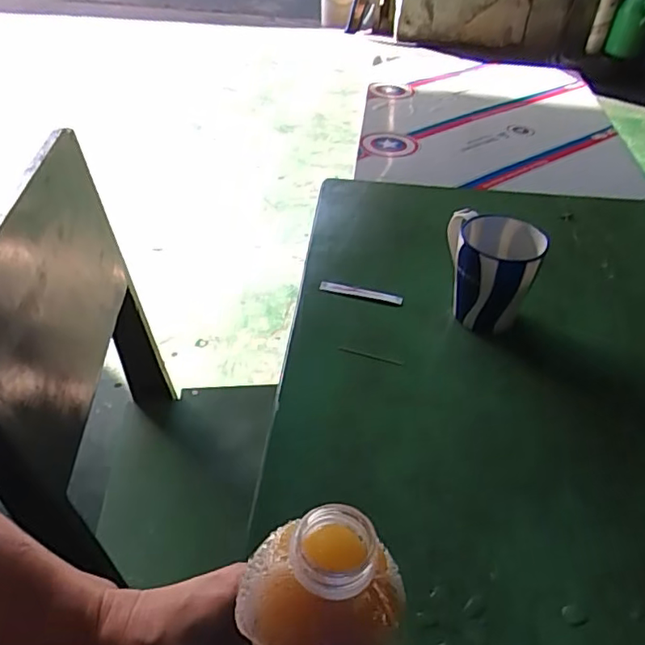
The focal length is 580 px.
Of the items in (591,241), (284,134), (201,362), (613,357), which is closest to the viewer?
(613,357)

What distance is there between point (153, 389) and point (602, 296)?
61.0 centimetres

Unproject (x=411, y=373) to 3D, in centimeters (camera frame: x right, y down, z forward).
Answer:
(8.7, 5.0, 56.6)

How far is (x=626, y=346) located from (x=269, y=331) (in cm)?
105.1

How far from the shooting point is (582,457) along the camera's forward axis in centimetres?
50.0

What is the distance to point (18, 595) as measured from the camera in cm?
26.1

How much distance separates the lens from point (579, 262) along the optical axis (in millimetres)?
699

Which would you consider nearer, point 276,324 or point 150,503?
point 150,503

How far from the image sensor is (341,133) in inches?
104.38

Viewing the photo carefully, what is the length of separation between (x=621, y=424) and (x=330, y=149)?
2.220 metres

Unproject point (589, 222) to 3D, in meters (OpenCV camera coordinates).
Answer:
(0.360, -0.134, 0.780)

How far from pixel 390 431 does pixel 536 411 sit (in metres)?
0.141

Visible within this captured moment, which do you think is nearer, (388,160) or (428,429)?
(428,429)

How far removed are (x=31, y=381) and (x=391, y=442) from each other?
2.392 ft

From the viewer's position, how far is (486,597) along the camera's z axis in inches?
15.80

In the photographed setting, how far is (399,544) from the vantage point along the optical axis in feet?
1.400

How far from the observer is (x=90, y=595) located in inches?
10.70

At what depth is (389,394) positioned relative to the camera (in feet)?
1.785

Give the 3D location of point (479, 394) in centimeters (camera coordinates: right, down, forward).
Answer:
(14.9, 6.8, 55.0)

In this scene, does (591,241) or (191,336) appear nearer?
(591,241)

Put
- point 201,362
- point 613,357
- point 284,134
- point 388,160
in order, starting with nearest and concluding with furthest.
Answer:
point 613,357 < point 388,160 < point 201,362 < point 284,134

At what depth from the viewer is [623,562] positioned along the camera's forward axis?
42.2 cm

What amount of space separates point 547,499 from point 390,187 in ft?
1.723
